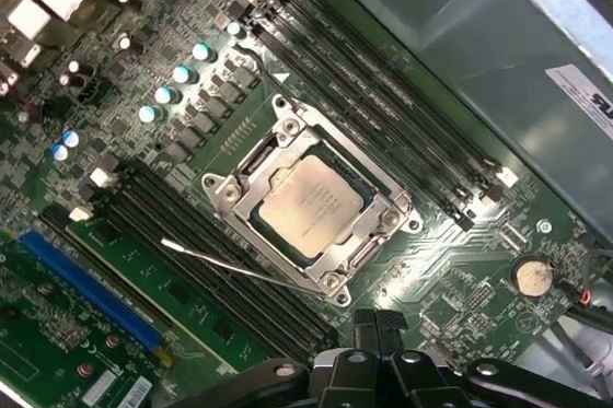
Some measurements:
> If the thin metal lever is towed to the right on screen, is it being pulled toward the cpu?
Yes.
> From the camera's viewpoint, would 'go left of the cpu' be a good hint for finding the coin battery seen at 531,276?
No.
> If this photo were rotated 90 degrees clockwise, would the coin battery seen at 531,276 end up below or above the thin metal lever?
Below.
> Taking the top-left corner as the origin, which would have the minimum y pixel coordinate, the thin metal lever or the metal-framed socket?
The metal-framed socket.
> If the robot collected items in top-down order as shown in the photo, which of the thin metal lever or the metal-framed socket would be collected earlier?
The metal-framed socket.
